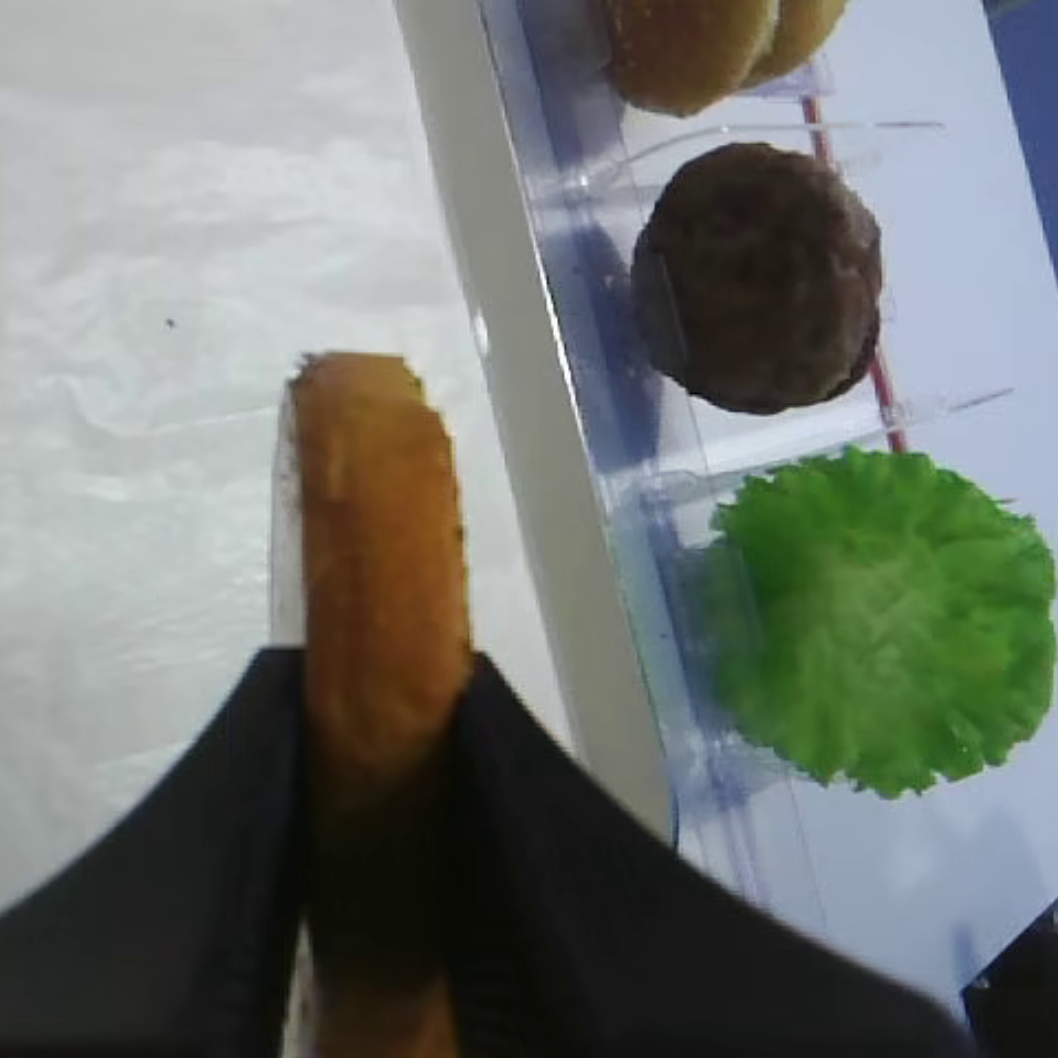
Width-wise, the dark brown round meat patties near [759, 274] comes in at 8 cm.
